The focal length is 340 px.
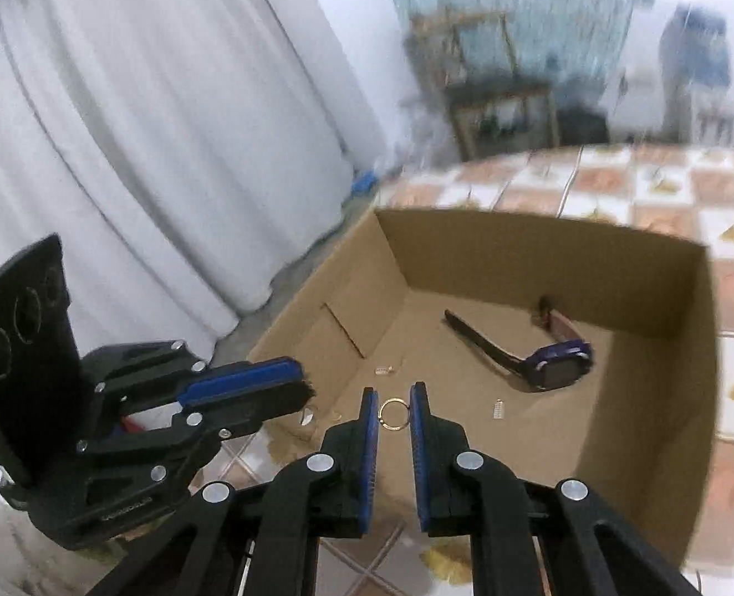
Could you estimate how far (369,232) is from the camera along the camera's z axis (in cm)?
32.6

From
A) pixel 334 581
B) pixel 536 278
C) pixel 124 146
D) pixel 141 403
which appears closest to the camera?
pixel 141 403

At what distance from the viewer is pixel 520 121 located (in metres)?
1.52

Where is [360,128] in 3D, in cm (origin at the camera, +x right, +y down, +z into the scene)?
(-4.3, -85.4, 157.3)

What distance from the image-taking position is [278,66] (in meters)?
1.28

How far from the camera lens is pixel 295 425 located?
0.29m

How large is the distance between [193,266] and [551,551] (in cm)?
140.8

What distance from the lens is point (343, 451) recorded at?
0.279 feet

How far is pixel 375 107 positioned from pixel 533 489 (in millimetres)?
1704

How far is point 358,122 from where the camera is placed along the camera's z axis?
60.97 inches

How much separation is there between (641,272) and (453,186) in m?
0.36

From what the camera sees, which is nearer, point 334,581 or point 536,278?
point 334,581

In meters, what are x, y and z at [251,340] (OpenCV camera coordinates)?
(-0.452, 0.162, 1.278)

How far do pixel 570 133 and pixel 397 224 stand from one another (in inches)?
48.83

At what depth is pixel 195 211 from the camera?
1156mm

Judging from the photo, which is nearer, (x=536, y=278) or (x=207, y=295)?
(x=536, y=278)

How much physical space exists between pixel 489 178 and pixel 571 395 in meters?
0.38

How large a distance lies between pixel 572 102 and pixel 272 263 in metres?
1.64

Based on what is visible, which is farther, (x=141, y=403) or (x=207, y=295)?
(x=207, y=295)

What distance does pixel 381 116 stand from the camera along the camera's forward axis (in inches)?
59.40

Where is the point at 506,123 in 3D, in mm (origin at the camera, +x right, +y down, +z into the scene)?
(736, -959, 1568)

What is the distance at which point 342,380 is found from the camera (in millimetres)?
328

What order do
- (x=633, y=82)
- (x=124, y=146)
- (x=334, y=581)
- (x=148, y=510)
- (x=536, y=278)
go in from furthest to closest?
(x=633, y=82) > (x=124, y=146) > (x=536, y=278) > (x=334, y=581) > (x=148, y=510)
